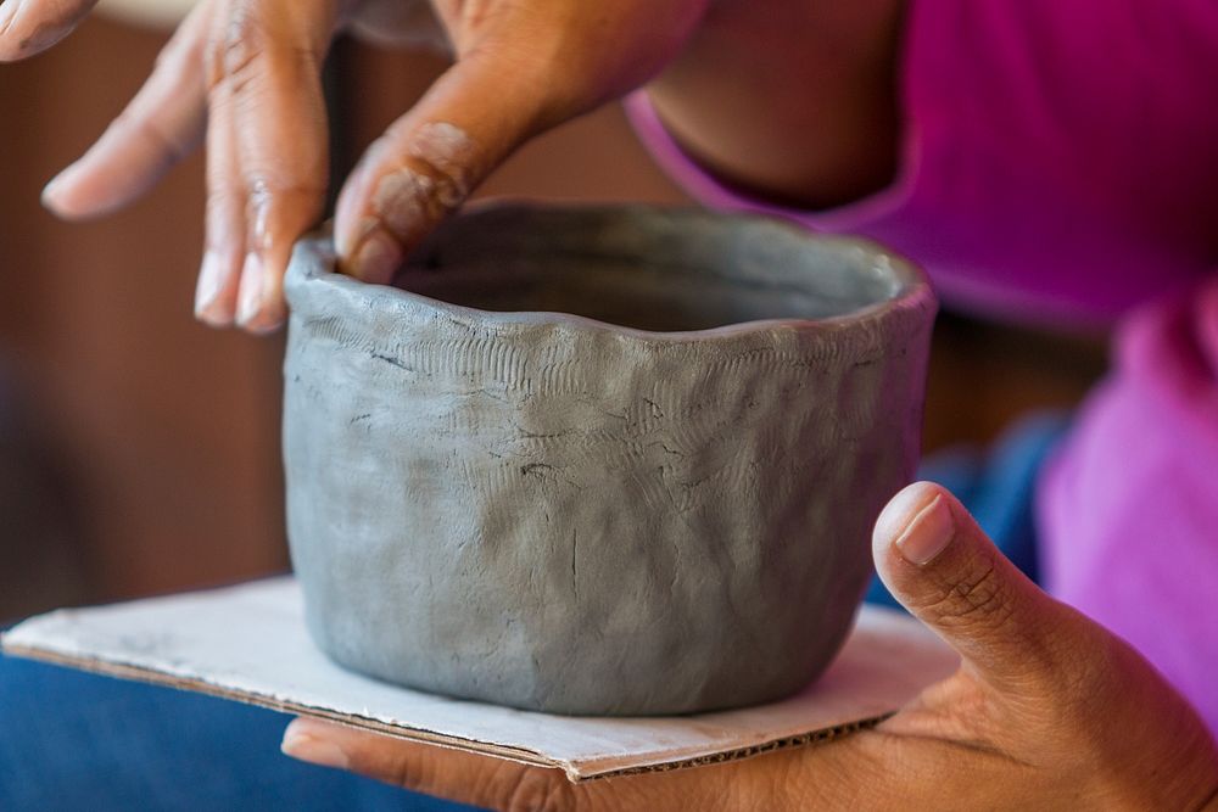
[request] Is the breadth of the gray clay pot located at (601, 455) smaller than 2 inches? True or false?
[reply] False.
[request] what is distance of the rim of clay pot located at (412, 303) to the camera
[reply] 16.2 inches.
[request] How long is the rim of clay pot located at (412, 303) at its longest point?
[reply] 4.9 inches.
